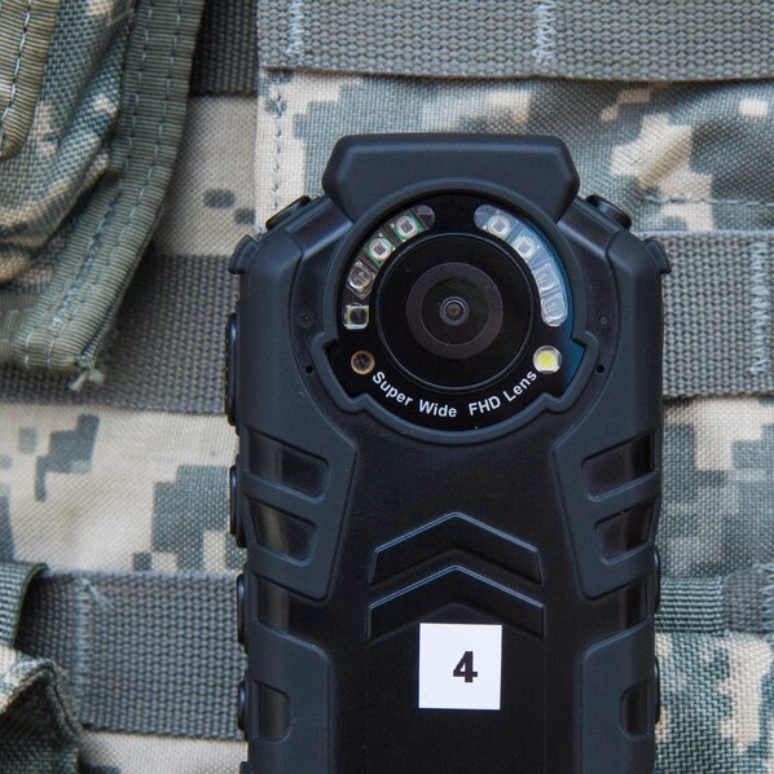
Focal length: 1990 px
The camera lens at 454,309 has a width of 2cm.
The estimated width of the lens bezel ring at 453,401 is 4cm.
